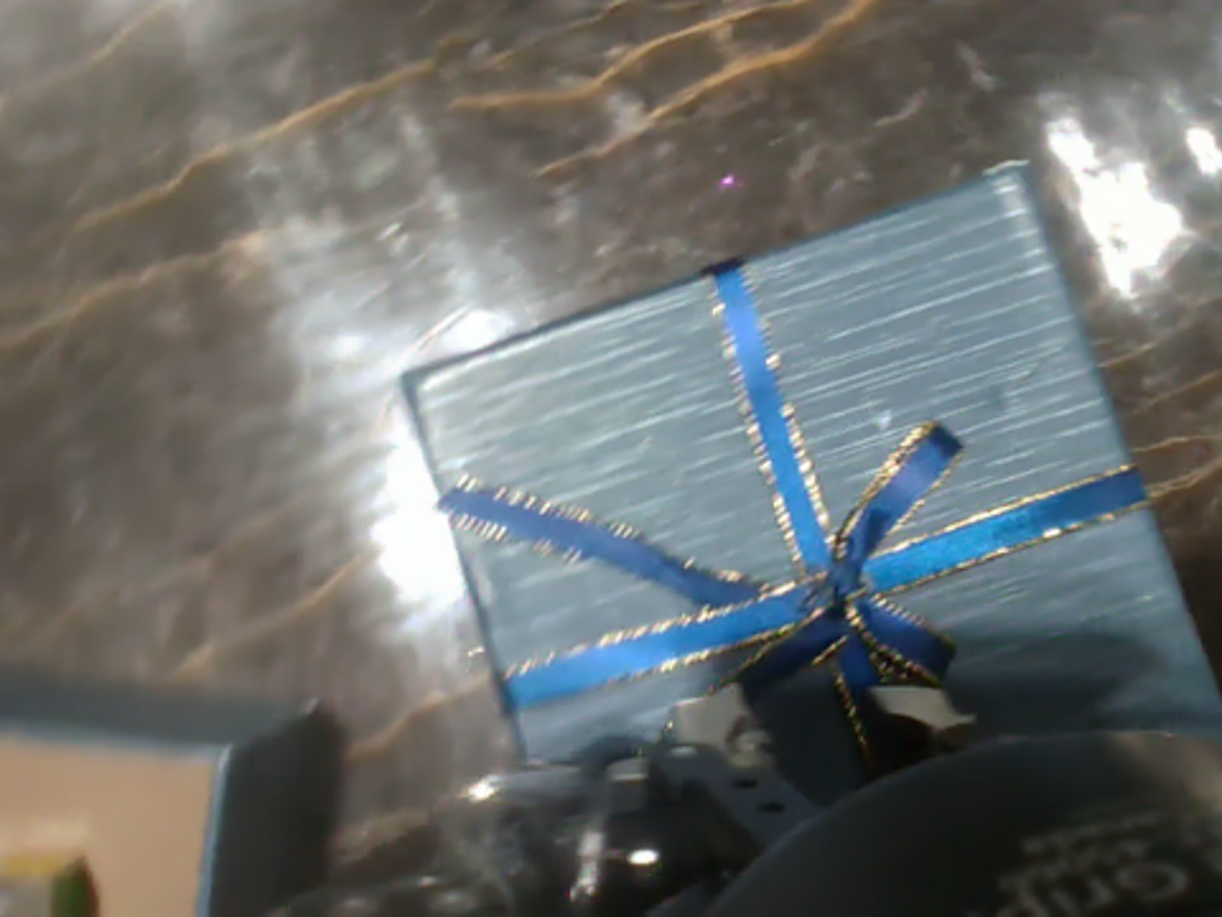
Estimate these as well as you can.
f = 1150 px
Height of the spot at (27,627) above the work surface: 0 centimeters
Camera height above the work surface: 29 centimeters
